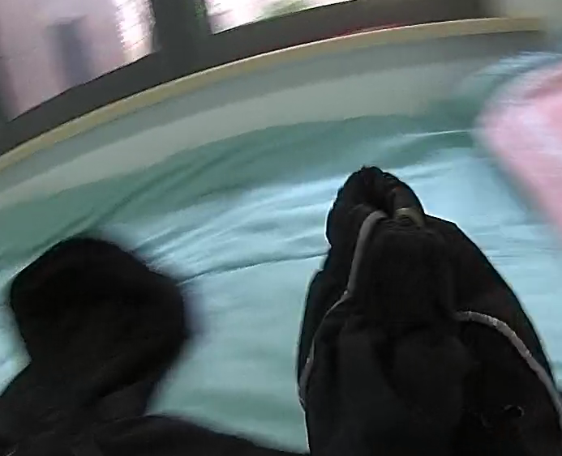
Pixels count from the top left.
I need to know: is the sleeve @ x=413, y=369 over 10 centimeters from the camera?
(a) No
(b) Yes
=> a
What is the depth value of the surface at x=225, y=2?
(a) 149.1 centimeters
(b) 93.7 centimeters
(c) 58.9 centimeters
=> b
Please tell me the depth of the surface at x=186, y=78 as seen from the camera.
(a) 86.1 centimeters
(b) 42.7 centimeters
(c) 173.4 centimeters
(d) 349.3 centimeters
=> a
What's the depth of the surface at x=518, y=274 in this frame?
(a) 88.8 centimeters
(b) 44.7 centimeters
=> b
Which is at less depth: the surface at x=97, y=353 or the surface at x=73, y=33?
(a) the surface at x=73, y=33
(b) the surface at x=97, y=353
=> b
distance camera the surface at x=297, y=6
(a) 48.6 centimeters
(b) 178.2 centimeters
(c) 93.1 centimeters
=> c
How far off is the surface at x=40, y=27 from whoever took this picture?
(a) 59.2 centimeters
(b) 102.1 centimeters
=> b
